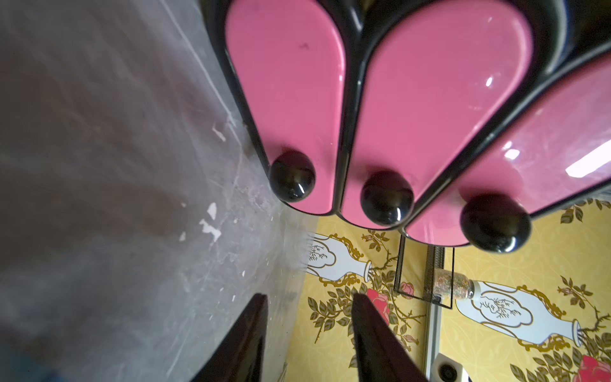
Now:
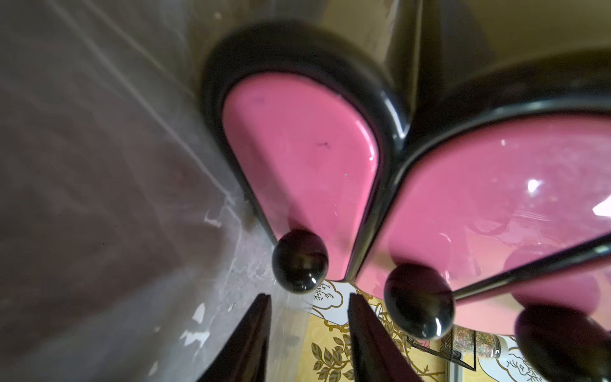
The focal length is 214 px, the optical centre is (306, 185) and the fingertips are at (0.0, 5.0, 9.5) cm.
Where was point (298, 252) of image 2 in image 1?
[290, 166]
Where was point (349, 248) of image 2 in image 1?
[333, 168]
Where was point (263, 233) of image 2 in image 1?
[259, 165]
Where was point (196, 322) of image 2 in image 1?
[210, 217]
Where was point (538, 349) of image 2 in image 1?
[474, 227]
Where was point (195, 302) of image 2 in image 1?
[208, 199]
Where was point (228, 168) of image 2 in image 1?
[228, 88]
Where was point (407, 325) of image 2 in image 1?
[378, 215]
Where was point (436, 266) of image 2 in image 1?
[399, 170]
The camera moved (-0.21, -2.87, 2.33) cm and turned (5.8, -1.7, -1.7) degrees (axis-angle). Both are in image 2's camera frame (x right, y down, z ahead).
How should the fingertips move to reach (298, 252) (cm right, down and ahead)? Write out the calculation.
Match in image 1: (290, 166)
Lens distortion: small, but non-square pixels can throw off triangulation
Estimated depth ~ 10.5 cm
Right of the camera ~ -0.4 cm
Down from the camera ~ 3.1 cm
Offset = (right, down, depth) - fingertips = (-0.4, 3.1, 10.5) - (0.0, 5.0, 9.5) = (-0.4, -1.9, 1.0) cm
If I closed now, would that point be between the fingertips? no
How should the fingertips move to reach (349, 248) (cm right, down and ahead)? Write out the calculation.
Match in image 1: (333, 168)
Lens distortion: small
Corrected for the turn = (333, 168) rotated by (-5.8, 1.7, 1.7) degrees = (340, 191)
Parallax in y = 191 - 248 = -57 px
Pixels from centre = 191 - 185 = 6 px
Depth = (focal length * move down - pixels from centre * move ahead) / parallax = (214 * (-2.87) - 6 * 2.33) / (-57) = (-614.18 - 13.98) / (-57) = -628.16 / (-57) = 11.0 cm
Right of the camera = (x - centre x) * depth / focal length = (349 - 306) * 11.0 / 214 = 2.2 cm
Down from the camera = (y - centre y) * depth / focal length = (248 - 185) * 11.0 / 214 = 3.2 cm
Offset = (right, down, depth) - fingertips = (2.2, 3.2, 11.0) - (0.0, 5.0, 9.5) = (2.2, -1.8, 1.5) cm
If I closed now, would that point be between the fingertips? no
